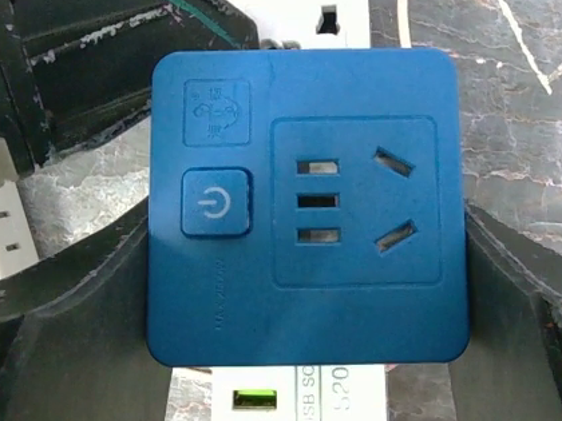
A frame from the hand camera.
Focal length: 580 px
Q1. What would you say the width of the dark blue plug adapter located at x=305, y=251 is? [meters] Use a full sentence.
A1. The dark blue plug adapter located at x=305, y=251 is approximately 0.058 m in width.

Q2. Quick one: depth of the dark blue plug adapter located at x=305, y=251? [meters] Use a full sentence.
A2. The range from the camera to the dark blue plug adapter located at x=305, y=251 is 0.106 m.

